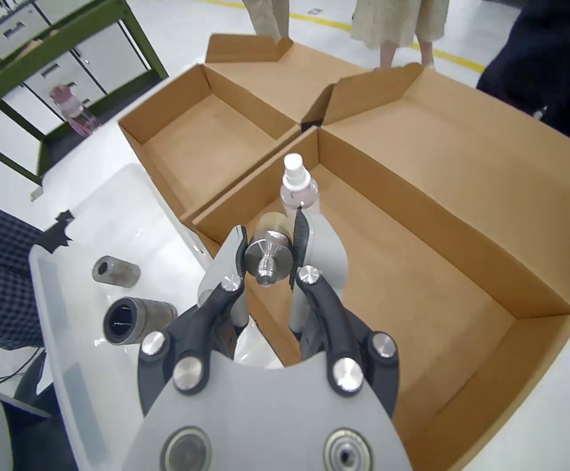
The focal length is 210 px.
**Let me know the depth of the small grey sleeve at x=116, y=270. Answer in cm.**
29.3 cm from the camera.

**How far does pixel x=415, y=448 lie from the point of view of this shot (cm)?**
Roughly 17.0 cm from the viewpoint.

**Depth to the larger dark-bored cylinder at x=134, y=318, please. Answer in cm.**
Depth: 22.6 cm.

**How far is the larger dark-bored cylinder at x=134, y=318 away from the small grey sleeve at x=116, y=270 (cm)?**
roughly 10.5 cm

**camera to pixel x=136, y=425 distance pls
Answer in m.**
0.243 m or so.

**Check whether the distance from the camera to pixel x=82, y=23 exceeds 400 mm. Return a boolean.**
true

